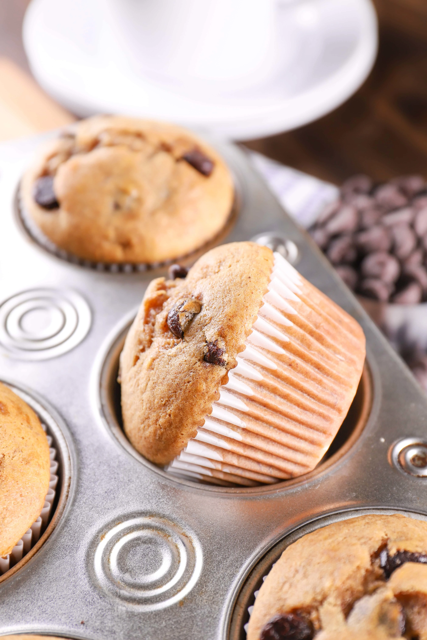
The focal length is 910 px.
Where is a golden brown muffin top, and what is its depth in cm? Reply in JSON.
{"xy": [193, 357], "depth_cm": 22.6}
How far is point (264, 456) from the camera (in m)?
0.236
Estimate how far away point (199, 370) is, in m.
0.224
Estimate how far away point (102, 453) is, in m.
0.240
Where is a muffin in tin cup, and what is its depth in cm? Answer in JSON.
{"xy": [239, 370], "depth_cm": 22.4}
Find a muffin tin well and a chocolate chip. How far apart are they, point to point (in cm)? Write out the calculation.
Muffin tin well: pixel (116, 422), depth ~ 24.9 cm
Chocolate chip: pixel (182, 315), depth ~ 22.9 cm
Offset in the image plane ~ 3.5 cm
Depth offset = 24.9 - 22.9 = 2.0 cm
Total distance = sqrt(offset in the image plane**2 + depth offset**2) = sqrt(3.5**2 + 2.0**2) = 4.0 cm
